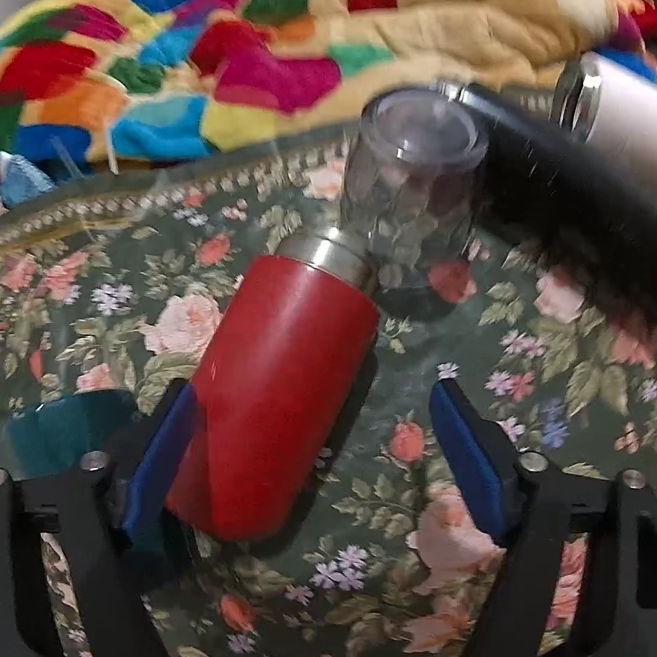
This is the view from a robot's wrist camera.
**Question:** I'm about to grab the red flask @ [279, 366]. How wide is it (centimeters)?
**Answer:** 5.6 cm.

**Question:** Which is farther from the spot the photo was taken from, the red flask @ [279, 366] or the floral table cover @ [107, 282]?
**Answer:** The floral table cover.

